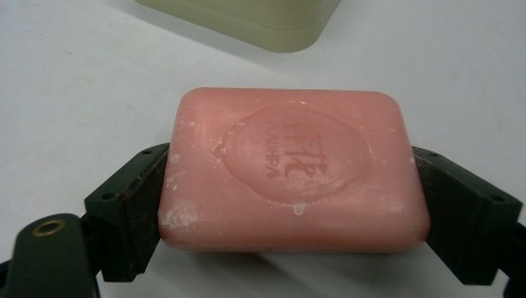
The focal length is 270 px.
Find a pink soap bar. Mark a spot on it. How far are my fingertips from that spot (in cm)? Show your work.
Where the fingertips would meet: at (283, 164), depth ≈ 11.2 cm
Pink soap bar: at (290, 176), depth ≈ 7.1 cm
Forward = object depth - fingertip depth = 7.1 - 11.2 = -4.1 cm
Right of the fingertips ≈ -0.1 cm
Down from the fingertips ≈ 0.1 cm
Straight-line distance = √(forward² + right² + down²) = √((-4.1)² + (-0.1)² + 0.1²) = 4.1 cm
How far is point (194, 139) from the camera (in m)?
0.078
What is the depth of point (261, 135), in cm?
7.7
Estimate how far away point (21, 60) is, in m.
0.141
